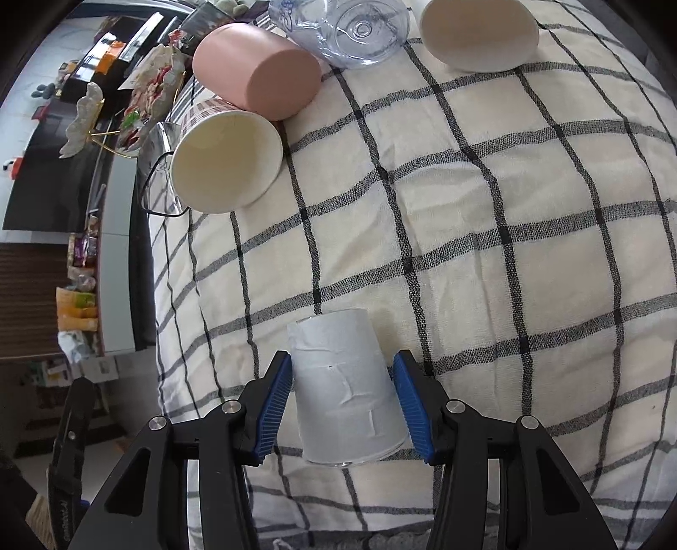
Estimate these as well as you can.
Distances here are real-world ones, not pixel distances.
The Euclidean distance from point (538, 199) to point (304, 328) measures 12.7 cm.
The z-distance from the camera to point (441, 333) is 11.8 cm.
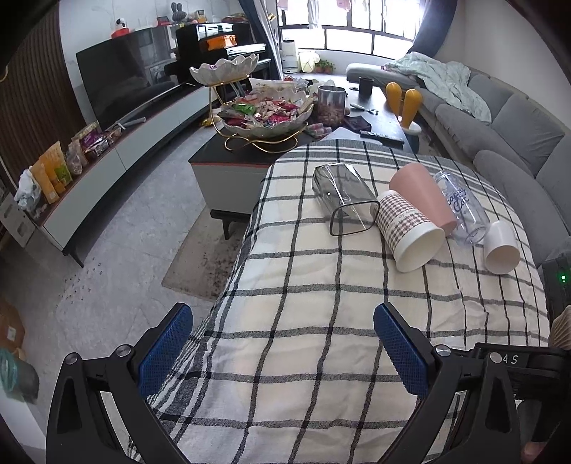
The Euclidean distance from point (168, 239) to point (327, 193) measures 92.3 cm.
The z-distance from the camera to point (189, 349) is 19.9 cm.
